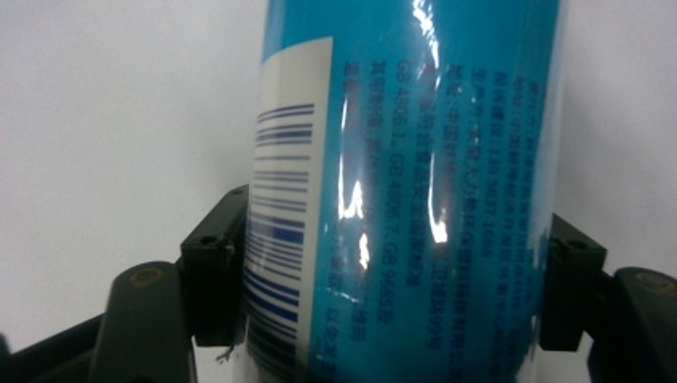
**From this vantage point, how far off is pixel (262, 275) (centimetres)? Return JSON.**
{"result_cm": 6.2}

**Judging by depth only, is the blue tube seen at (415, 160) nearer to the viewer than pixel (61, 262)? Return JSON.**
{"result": true}

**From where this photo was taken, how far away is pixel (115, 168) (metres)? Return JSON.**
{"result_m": 0.108}

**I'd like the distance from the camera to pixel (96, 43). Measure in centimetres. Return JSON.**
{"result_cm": 10.7}

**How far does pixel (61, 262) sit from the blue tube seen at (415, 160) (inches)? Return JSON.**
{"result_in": 4.6}

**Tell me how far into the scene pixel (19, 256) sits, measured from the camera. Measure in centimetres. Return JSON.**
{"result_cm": 10.9}

